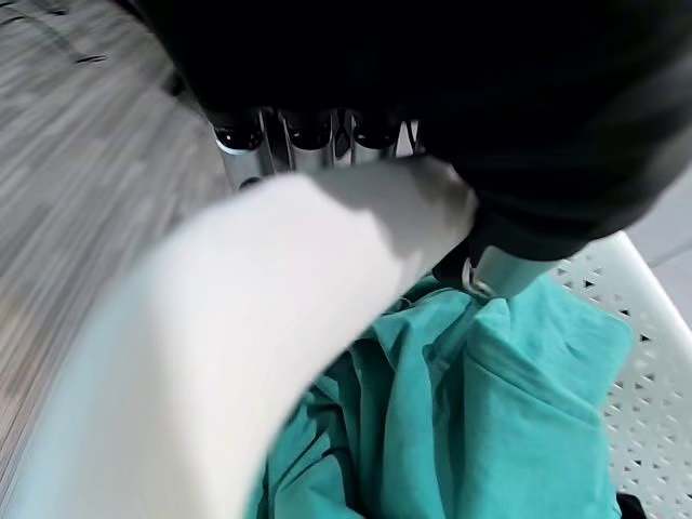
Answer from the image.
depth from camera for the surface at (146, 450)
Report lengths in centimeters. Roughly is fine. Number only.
6
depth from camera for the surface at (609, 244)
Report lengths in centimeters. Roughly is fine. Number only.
18
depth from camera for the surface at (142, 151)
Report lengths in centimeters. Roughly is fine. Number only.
106
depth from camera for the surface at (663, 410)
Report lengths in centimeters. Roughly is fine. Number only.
22
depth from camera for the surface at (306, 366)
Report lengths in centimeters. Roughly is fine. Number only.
7
